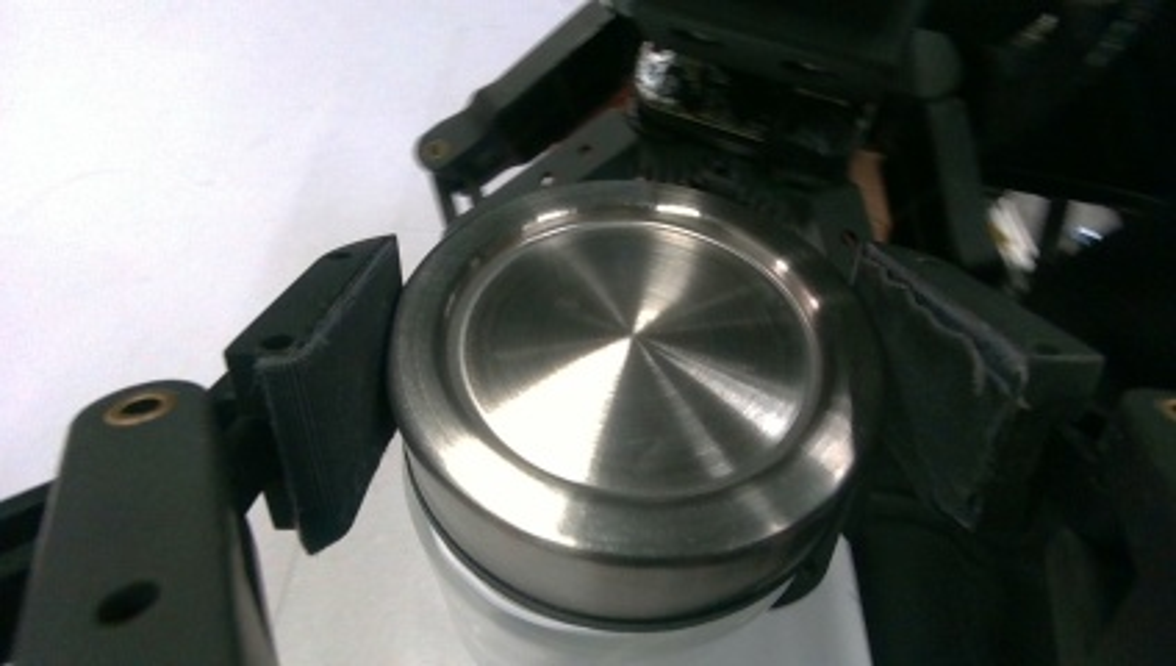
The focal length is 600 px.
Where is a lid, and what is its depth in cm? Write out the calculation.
Pixel: (633, 376)
Endpoints: (395, 405), (872, 405)
Apparent span = 872 - 395 = 477 px
Physical span ≈ 6.5 cm
Depth = focal length · physical span / apparent span = 600 · 6.5 / 477 = 8.2 cm
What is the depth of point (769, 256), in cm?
9.6
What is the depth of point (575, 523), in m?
0.071
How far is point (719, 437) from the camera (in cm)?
8.0
